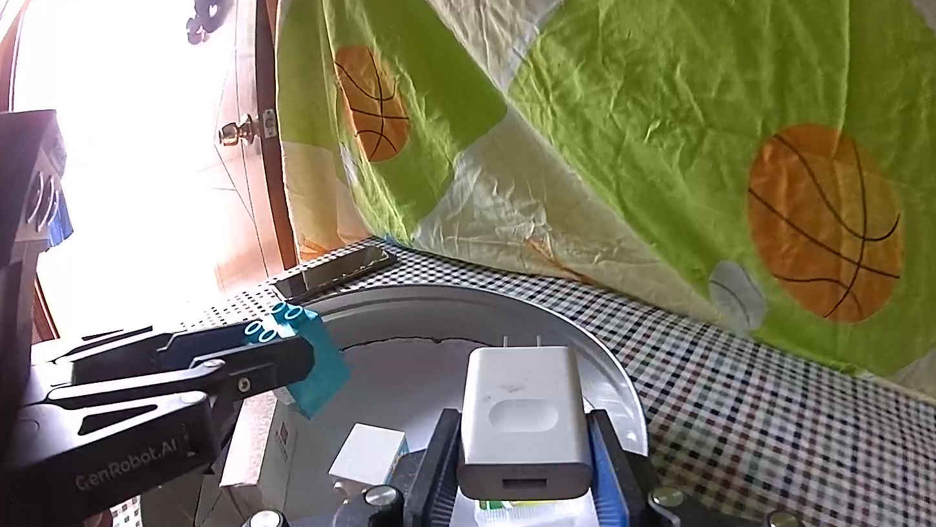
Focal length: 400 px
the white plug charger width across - 35 millimetres
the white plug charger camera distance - 105 millimetres
